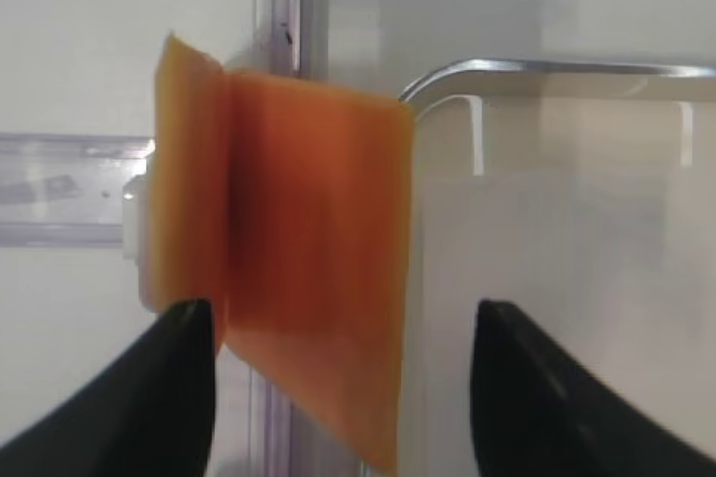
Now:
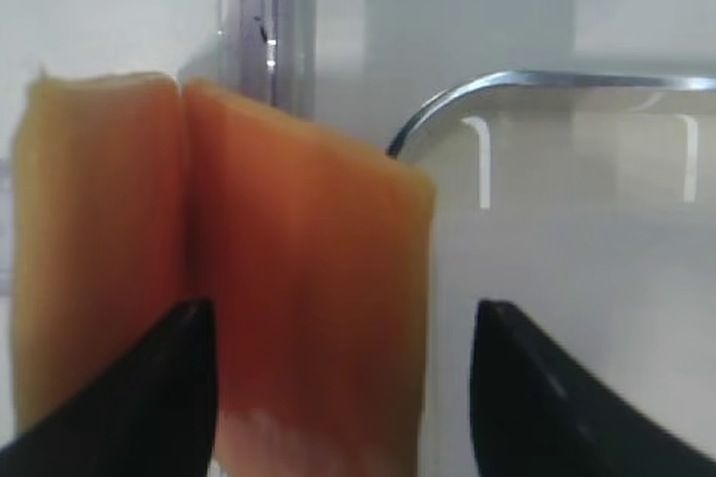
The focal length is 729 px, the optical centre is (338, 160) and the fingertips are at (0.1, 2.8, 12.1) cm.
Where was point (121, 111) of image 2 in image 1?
[207, 78]
